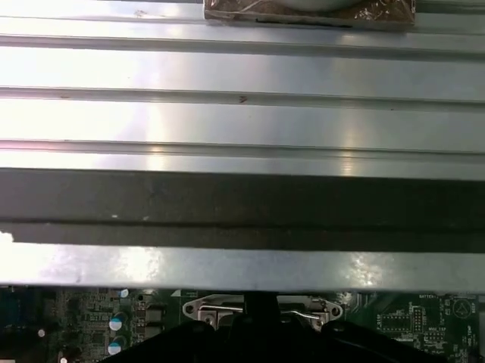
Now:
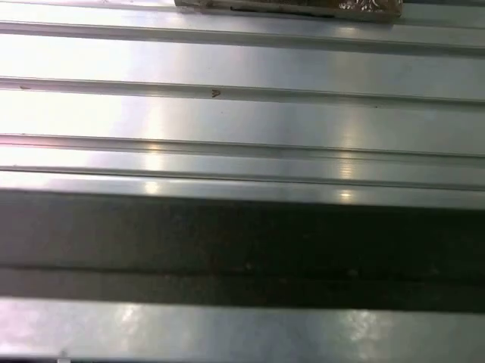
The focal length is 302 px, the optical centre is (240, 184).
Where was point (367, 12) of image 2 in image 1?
[383, 22]
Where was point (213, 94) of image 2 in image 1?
[240, 100]
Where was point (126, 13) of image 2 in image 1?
[159, 26]
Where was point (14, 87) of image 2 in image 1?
[55, 96]
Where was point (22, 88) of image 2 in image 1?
[63, 97]
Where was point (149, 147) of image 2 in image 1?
[182, 150]
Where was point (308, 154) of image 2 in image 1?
[330, 154]
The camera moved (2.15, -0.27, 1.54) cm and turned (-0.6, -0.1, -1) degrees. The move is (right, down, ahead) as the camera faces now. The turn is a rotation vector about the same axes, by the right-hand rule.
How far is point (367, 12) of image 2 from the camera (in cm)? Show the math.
In image 1: (383, 22)
Lens distortion: small
Corrected for the turn = (383, 22) rotated by (0.6, 0.1, 1) degrees = (387, 20)
Shift in x = 387 - 367 = 20 px
Pixels from centre = 387 - 240 = 147 px
Depth = (focal length · move right - pixels from centre · move ahead) / shift = (302 · 2.15 - 147 · 1.54) / 20 = (649.3 - 226.38) / 20 = 422.92 / 20 = 21.1 cm
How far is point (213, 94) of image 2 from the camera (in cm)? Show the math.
In image 1: (240, 100)
Lens distortion: small
Corrected for the turn = (240, 100) rotated by (0.6, 0.1, 1) degrees = (242, 97)
Shift in x = 242 - 213 = 29 px
Pixels from centre = 242 - 240 = 2 px
Depth = (focal length · move right - pixels from centre · move ahead) / shift = (302 · 2.15 - 2 · 1.54) / 29 = (649.3 - 3.08) / 29 = 646.22 / 29 = 22.3 cm
